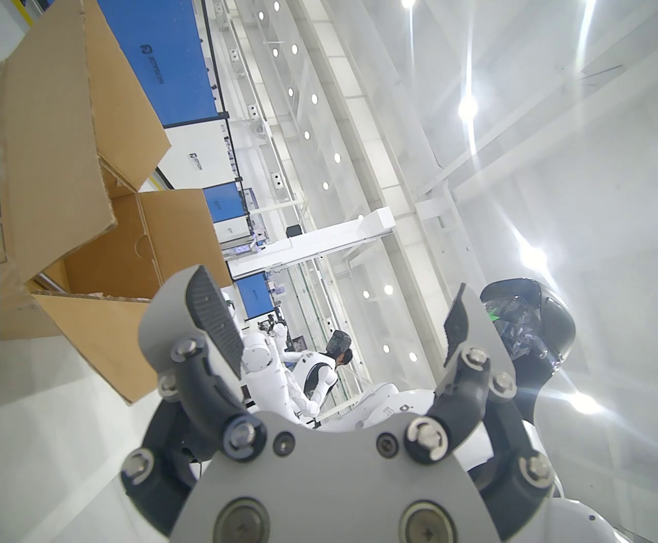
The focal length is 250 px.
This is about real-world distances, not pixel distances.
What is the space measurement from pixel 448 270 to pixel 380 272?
165.8 cm

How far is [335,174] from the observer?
247.01 inches

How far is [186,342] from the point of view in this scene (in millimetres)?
77

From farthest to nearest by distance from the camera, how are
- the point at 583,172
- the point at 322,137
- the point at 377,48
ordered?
the point at 322,137
the point at 377,48
the point at 583,172

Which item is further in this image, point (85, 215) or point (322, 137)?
point (322, 137)

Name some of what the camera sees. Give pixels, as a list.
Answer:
- box (61, 169)

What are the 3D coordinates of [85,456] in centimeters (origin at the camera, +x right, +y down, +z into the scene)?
(-38.8, 28.6, 34.0)

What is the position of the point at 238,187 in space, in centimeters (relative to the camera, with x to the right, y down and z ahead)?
(-161.9, -139.7, 403.6)

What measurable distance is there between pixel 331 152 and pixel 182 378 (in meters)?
6.861

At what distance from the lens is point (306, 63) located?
5.687 metres

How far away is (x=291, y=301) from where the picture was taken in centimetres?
742.8

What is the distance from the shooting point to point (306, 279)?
7.440 meters

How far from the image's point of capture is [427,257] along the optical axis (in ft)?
17.334

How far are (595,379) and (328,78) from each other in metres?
7.575

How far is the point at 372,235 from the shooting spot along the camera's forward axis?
222.04 inches

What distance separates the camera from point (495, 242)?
4140 mm

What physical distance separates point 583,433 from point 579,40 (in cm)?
528.4

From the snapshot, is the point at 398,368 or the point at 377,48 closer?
the point at 377,48
